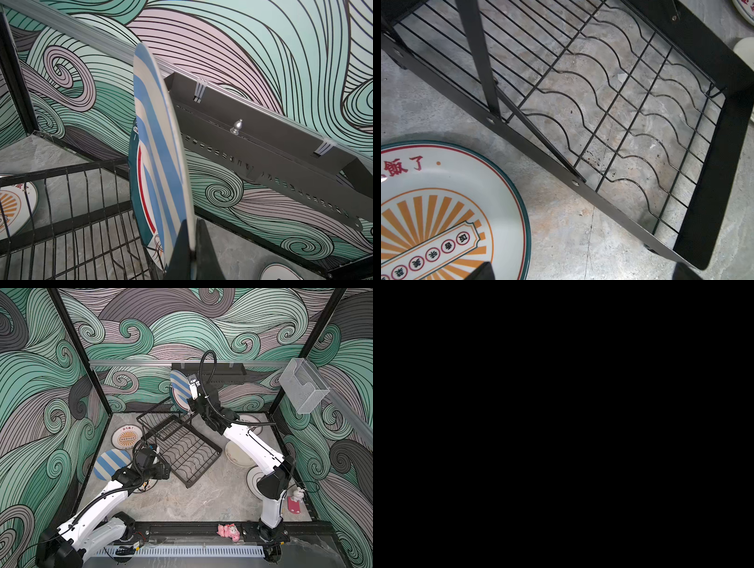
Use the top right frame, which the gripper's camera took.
Prompt: How far ahead of the fingertips is the orange sunburst plate at (415,223), measured along the gripper's pointing direction?
Response: Looks like 3.3in.

Prompt: Is the orange sunburst plate at (415,223) positioned to the left or right of the gripper in this frame?
Response: Left.

